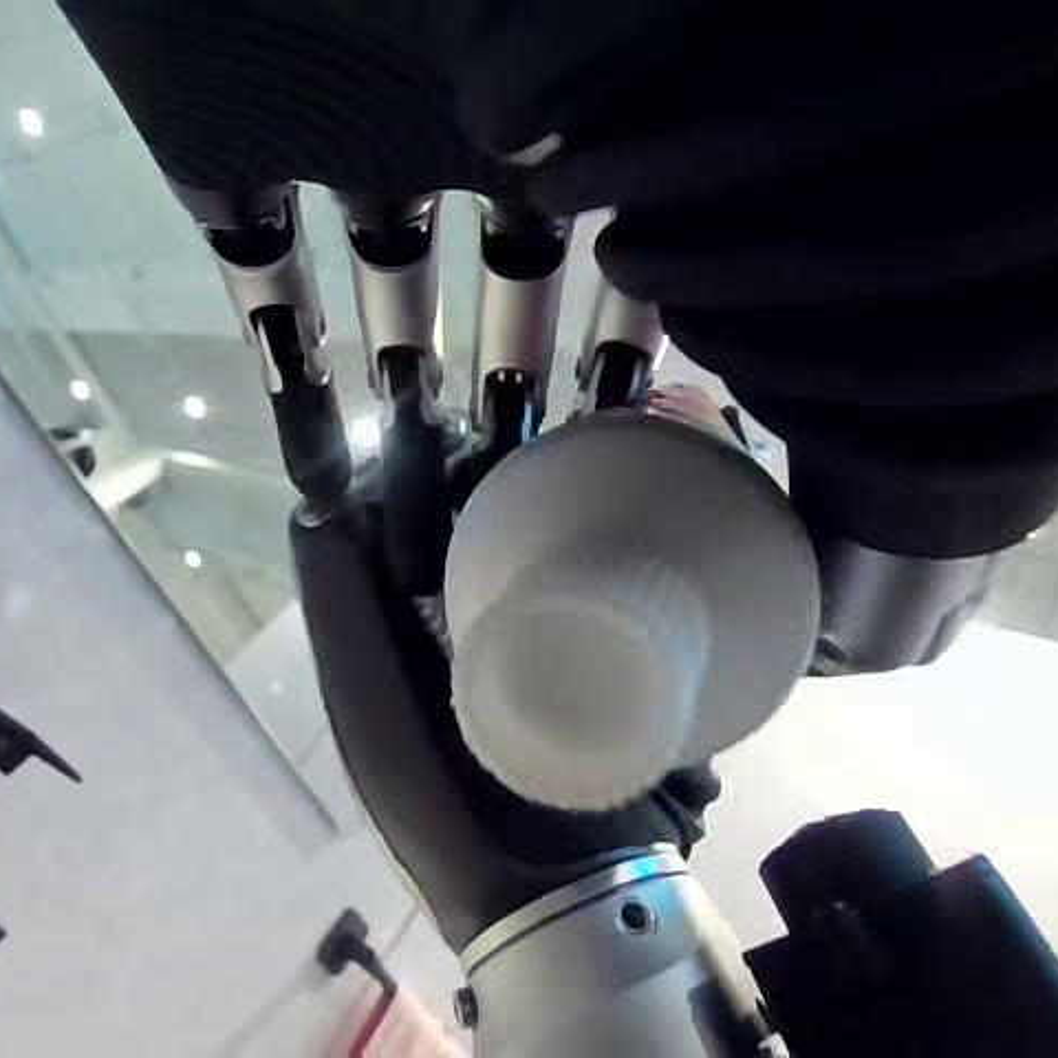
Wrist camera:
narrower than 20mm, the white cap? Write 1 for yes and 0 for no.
0

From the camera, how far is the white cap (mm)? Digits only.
70

